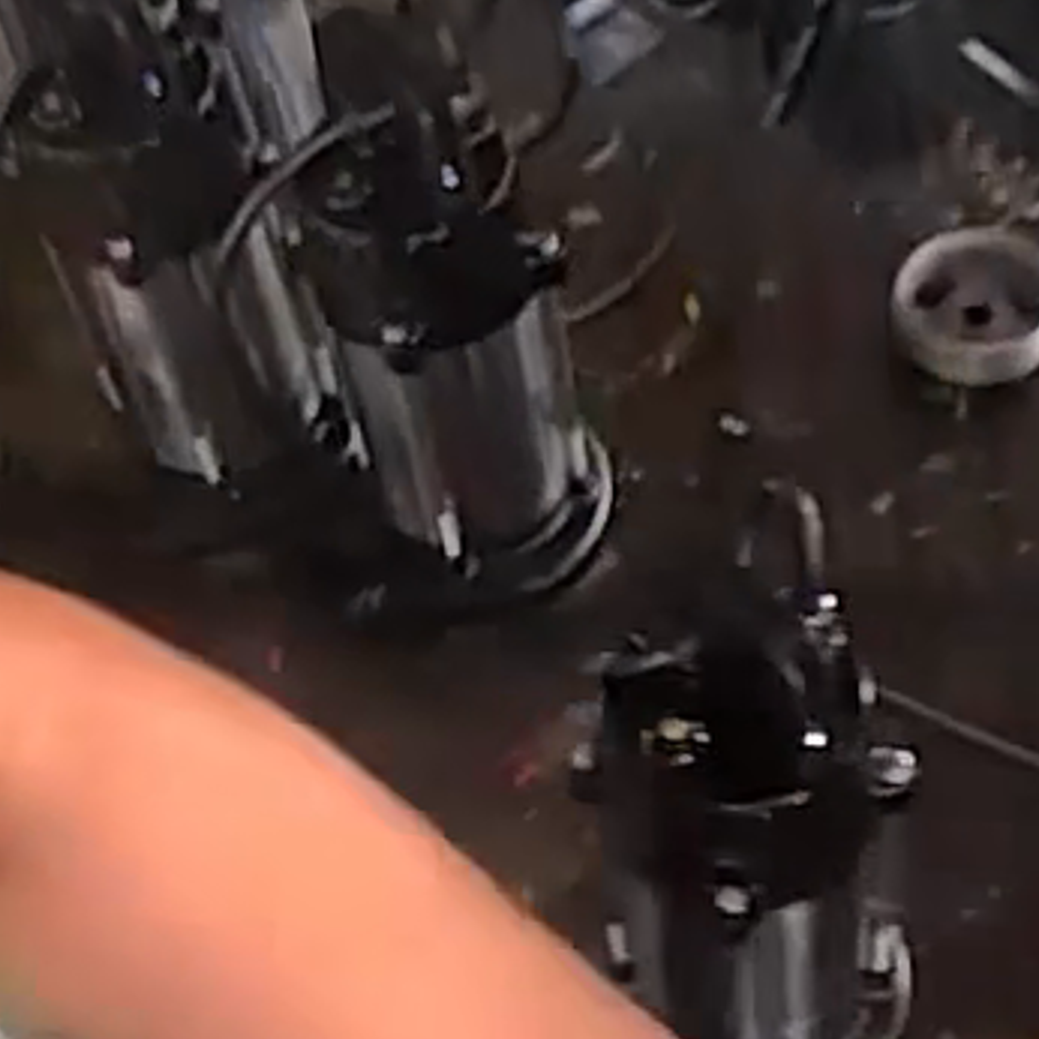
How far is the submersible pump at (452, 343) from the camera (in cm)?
82.2
